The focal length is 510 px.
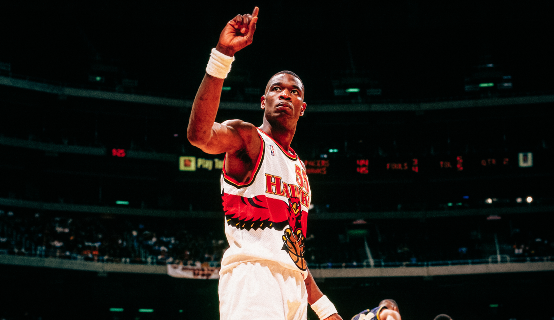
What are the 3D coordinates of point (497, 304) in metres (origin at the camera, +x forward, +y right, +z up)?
(25.55, 11.16, -7.30)

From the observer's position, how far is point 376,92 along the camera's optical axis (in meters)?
29.6

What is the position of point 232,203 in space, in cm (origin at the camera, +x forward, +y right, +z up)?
(290, -25, -25)

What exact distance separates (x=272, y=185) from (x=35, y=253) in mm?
21621

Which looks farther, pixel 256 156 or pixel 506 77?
pixel 506 77

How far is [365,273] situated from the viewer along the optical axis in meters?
23.6

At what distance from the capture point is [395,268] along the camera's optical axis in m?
23.7

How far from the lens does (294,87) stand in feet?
10.5

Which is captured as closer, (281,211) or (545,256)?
(281,211)

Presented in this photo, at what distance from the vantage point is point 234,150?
2842mm

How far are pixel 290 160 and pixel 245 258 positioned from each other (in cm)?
74

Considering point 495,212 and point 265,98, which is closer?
point 265,98

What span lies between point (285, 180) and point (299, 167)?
1.08ft

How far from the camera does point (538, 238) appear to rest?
2602 cm

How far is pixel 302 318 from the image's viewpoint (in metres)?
3.04

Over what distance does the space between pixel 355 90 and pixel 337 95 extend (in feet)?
3.78

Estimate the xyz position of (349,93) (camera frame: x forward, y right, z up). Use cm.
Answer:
(2967, 424, 391)

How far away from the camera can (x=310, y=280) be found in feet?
11.3

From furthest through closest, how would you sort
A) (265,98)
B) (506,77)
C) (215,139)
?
(506,77) → (265,98) → (215,139)

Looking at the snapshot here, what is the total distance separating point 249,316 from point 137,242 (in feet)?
76.4

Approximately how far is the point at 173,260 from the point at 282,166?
2107 centimetres

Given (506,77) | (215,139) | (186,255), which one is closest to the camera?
(215,139)

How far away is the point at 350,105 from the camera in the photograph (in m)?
28.1
